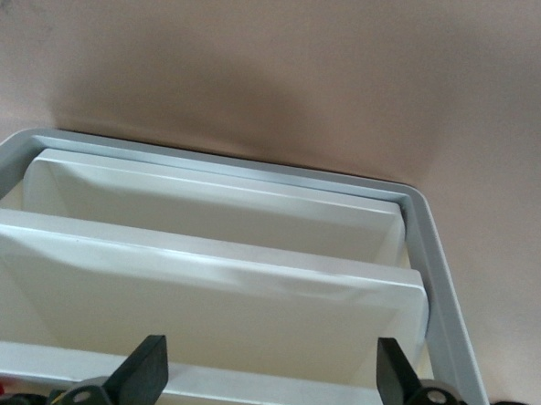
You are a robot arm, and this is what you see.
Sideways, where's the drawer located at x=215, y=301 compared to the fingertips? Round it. 4 centimeters to the left.
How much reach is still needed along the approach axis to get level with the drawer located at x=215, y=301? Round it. 4 centimeters.
